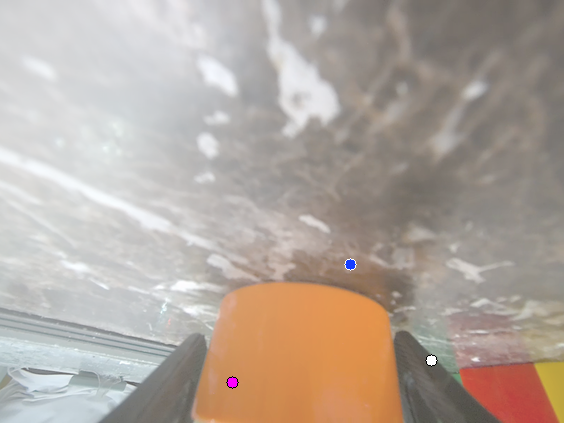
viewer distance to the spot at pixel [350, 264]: 5.9 cm
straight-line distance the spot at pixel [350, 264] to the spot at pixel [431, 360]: 4.7 cm
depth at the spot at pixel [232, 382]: 6.3 cm
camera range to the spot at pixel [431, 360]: 7.3 cm
